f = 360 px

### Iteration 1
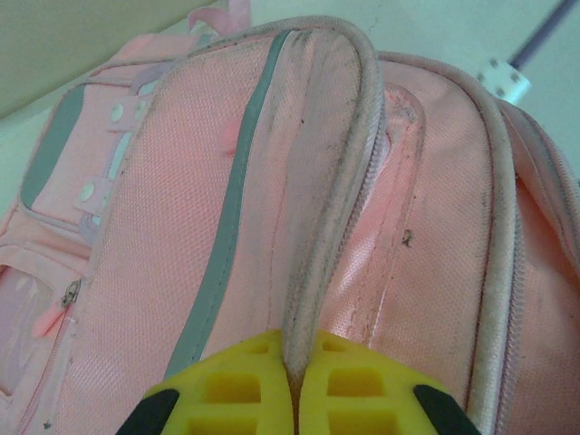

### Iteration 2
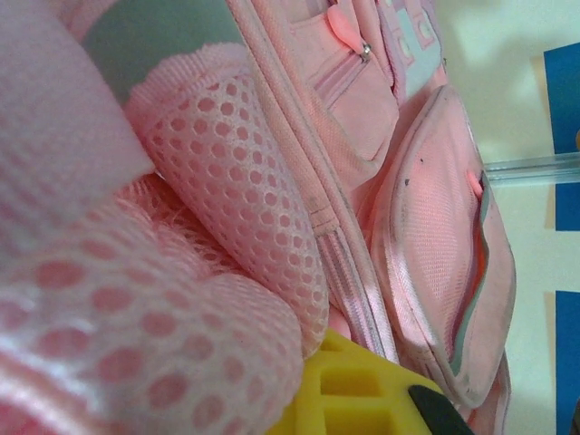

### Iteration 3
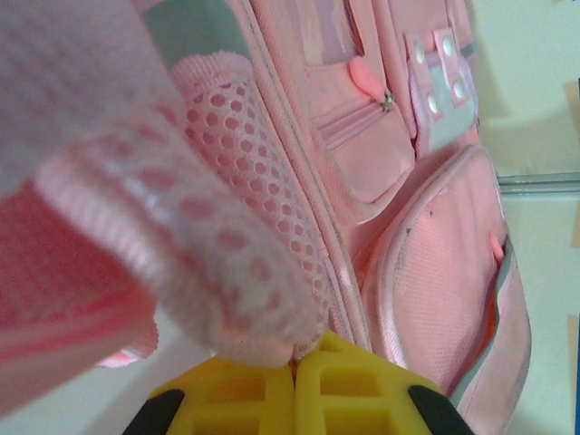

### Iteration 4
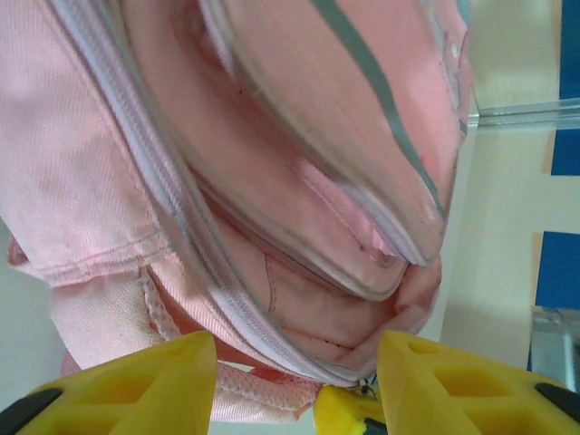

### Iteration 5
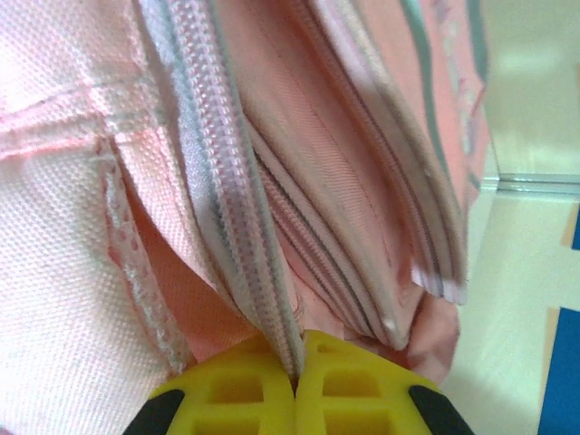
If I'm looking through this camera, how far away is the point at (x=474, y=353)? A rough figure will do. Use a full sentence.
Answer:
Relative to the camera, the point at (x=474, y=353) sits at a depth of 24 inches.
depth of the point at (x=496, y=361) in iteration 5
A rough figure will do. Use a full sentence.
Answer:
From the lens, the point at (x=496, y=361) in iteration 5 is about 23 inches away.
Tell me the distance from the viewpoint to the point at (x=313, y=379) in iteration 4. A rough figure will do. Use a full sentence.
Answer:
From the lens, the point at (x=313, y=379) in iteration 4 is about 6 inches away.
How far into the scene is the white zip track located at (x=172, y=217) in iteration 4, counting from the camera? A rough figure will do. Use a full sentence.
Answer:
By my estimate, the white zip track located at (x=172, y=217) in iteration 4 is 4 inches from the camera.
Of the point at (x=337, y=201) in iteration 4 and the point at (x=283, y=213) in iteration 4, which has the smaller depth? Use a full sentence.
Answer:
Looking at the point at (x=337, y=201) in iteration 4 and the point at (x=283, y=213) in iteration 4, the camera sits closer to the point at (x=283, y=213) in iteration 4.
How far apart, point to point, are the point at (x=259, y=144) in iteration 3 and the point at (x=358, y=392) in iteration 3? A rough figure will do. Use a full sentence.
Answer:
The Euclidean distance from the point at (x=259, y=144) in iteration 3 to the point at (x=358, y=392) in iteration 3 measures 2 inches.
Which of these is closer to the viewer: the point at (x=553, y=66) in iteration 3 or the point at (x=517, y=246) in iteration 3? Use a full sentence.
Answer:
Of the point at (x=553, y=66) in iteration 3 and the point at (x=517, y=246) in iteration 3, the camera is closer to the point at (x=553, y=66) in iteration 3.
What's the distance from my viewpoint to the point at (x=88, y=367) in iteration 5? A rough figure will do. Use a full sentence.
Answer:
By my estimate, the point at (x=88, y=367) in iteration 5 is 3 inches from the camera.
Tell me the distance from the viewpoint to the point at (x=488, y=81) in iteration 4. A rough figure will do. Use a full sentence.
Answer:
In camera coordinates, the point at (x=488, y=81) in iteration 4 has a depth of 26 inches.
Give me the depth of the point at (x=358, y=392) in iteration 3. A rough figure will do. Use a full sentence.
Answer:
In camera coordinates, the point at (x=358, y=392) in iteration 3 has a depth of 3 inches.
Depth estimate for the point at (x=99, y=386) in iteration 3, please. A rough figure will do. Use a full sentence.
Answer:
The camera sees the point at (x=99, y=386) in iteration 3 at a depth of 6 inches.
